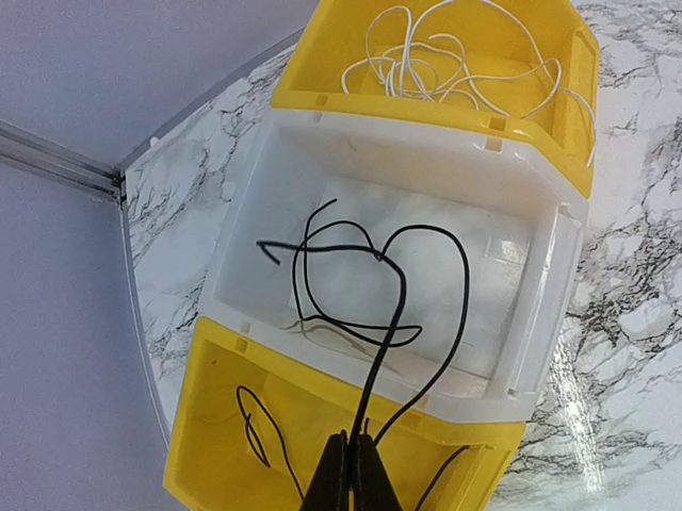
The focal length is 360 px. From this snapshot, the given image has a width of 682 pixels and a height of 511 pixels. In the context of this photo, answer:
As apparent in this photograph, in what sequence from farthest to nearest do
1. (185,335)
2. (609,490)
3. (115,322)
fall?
(115,322), (185,335), (609,490)

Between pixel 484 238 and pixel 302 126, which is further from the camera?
pixel 484 238

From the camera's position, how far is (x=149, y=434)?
0.313 m

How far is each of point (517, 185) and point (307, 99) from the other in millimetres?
116

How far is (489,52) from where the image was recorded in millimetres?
216

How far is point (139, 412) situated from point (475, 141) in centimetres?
39.0

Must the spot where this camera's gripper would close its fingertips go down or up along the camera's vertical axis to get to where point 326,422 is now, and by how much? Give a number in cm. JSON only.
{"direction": "down", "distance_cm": 5.3}

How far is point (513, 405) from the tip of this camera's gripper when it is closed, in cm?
9.5

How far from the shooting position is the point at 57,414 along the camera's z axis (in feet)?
0.769

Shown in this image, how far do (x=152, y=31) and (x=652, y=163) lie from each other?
1.367 ft

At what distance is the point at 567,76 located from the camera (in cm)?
16.2

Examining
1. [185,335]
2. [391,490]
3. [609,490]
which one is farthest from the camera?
[185,335]

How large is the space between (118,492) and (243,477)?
173 millimetres

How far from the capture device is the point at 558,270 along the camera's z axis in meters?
0.156

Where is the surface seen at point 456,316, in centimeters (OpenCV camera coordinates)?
(6.5, 3.2, 20.8)

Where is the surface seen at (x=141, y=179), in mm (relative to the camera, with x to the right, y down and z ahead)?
(-226, -91, 343)

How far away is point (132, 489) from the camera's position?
10.28 inches

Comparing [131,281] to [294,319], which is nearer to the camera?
[294,319]

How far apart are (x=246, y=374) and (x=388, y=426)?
4.52 inches

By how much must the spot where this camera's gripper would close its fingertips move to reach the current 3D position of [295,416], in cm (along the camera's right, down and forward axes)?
(-3.7, 5.4, 13.9)

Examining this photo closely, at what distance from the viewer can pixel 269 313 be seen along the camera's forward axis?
208 millimetres

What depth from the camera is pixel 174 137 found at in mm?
333

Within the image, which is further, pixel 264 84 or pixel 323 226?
pixel 264 84

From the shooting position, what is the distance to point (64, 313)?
28.8 centimetres

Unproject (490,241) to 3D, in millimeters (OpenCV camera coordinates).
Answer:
(87, -13, 207)

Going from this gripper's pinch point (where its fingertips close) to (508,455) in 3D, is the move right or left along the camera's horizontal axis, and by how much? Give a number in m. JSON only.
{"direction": "right", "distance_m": 0.083}

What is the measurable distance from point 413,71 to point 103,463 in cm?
43.1
